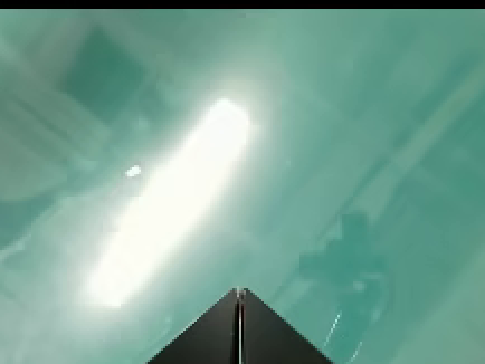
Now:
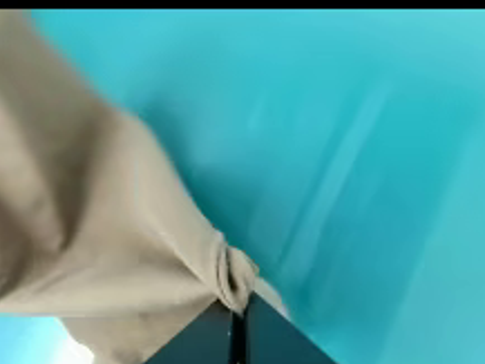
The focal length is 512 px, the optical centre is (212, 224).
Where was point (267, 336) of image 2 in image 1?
on the gripper
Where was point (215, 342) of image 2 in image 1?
on the gripper
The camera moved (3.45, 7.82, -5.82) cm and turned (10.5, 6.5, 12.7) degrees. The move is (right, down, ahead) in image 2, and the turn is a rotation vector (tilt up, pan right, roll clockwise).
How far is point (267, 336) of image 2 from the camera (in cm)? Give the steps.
In image 1: it moves with the camera, so can't triangulate
Depth by eye ≈ 13.1 cm
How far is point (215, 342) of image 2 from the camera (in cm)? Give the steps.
In image 1: it moves with the camera, so can't triangulate
Depth by eye ≈ 12.4 cm
